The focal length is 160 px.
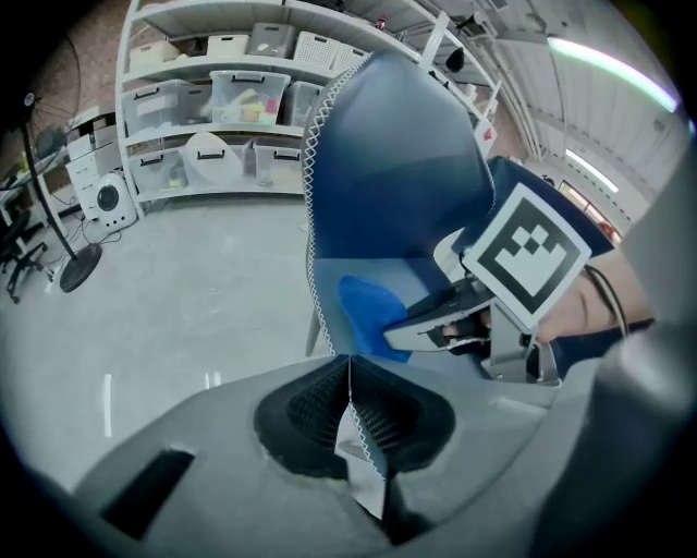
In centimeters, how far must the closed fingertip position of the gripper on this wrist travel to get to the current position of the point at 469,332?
9.3

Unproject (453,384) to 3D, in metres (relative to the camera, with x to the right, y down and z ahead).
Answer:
(0.049, 0.052, 0.062)

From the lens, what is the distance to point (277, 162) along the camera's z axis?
92.6cm

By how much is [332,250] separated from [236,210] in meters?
1.15

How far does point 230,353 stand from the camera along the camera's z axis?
502 millimetres

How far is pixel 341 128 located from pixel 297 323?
679 millimetres

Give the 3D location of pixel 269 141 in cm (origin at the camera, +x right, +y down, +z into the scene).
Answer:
(-53.5, -90.0, 85.6)

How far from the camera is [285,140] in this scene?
0.91 meters

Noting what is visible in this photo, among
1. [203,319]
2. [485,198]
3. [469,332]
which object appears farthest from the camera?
[203,319]

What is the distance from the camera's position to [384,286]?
32.5 centimetres

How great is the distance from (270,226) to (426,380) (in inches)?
46.31

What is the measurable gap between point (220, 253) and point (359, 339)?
3.093 ft

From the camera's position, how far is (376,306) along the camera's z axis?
0.19 metres

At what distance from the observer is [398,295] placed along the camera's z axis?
1.045 feet

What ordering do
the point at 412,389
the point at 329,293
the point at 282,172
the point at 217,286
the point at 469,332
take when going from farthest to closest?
the point at 282,172 → the point at 217,286 → the point at 329,293 → the point at 469,332 → the point at 412,389

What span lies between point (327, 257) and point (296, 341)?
46.2cm

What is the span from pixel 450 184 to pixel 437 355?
0.33 m

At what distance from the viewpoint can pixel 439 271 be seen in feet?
1.40

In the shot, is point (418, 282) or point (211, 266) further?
point (211, 266)

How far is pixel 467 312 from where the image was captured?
4.08 inches

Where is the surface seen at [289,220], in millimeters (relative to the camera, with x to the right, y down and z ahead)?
(-434, -393, 1113)

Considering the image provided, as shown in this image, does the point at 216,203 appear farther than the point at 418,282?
Yes

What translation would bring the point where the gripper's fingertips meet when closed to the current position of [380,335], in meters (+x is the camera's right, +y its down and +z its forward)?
(0.028, 0.017, 0.073)

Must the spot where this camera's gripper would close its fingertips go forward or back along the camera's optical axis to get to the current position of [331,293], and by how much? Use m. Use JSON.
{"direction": "forward", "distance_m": 0.169}

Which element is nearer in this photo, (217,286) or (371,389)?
(371,389)

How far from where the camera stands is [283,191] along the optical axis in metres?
1.15

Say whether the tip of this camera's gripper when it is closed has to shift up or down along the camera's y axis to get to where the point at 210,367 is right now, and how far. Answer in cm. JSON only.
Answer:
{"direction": "down", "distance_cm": 28.2}
